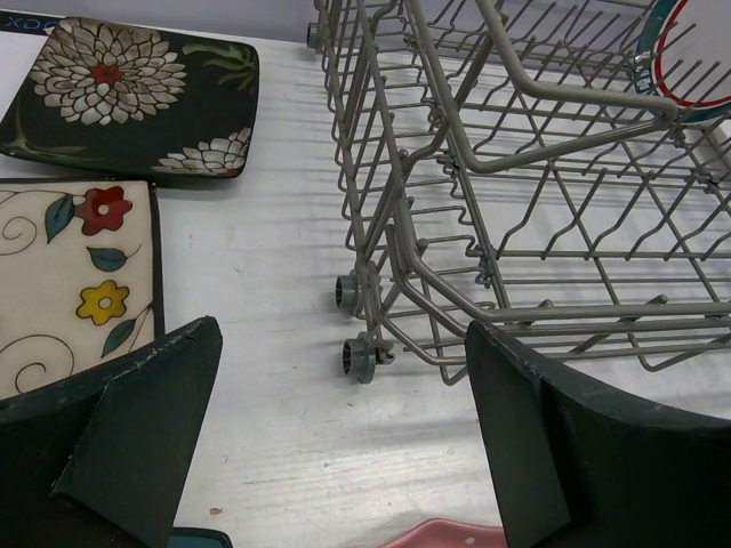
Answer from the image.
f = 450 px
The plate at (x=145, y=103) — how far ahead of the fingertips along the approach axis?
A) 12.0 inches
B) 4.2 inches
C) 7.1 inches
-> A) 12.0 inches
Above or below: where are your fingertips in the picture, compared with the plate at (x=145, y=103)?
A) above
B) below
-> B) below
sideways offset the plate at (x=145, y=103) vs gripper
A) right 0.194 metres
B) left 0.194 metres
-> B) left 0.194 metres
